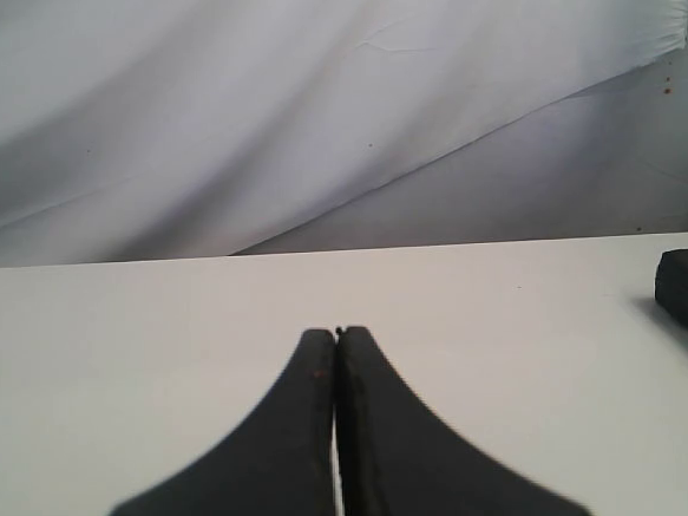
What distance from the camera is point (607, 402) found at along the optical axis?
455 mm

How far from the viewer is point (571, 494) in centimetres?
37.6

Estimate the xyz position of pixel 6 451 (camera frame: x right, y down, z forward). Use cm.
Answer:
(-23.8, 13.6, 41.3)

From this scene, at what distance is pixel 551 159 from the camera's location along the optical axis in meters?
1.025

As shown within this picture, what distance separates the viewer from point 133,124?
876mm

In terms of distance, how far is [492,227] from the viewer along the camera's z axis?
1.063 meters

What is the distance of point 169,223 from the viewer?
953 mm

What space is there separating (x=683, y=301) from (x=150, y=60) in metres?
0.744

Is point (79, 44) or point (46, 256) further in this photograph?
point (46, 256)

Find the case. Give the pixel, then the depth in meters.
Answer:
(687, 291), 0.547 meters

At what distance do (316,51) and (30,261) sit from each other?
575 mm

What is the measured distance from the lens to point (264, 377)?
0.489 meters

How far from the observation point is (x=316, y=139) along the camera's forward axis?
93.6cm

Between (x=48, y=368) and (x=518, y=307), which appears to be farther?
(x=518, y=307)

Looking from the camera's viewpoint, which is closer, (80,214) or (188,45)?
(188,45)

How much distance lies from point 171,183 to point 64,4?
0.951 feet

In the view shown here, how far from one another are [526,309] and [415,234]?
0.468m

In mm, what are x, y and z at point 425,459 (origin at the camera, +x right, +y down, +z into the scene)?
(10, 24, 70)
